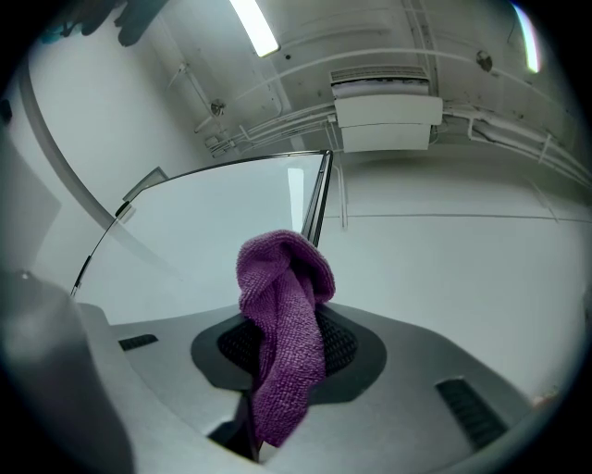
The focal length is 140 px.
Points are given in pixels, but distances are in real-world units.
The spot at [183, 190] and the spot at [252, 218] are 33.5 centimeters apart.
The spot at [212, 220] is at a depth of 22.3 centimeters.
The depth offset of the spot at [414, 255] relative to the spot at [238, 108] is -81.1 centimeters.
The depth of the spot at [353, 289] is 70.2 centimeters.
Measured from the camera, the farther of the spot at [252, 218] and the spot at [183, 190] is the spot at [183, 190].
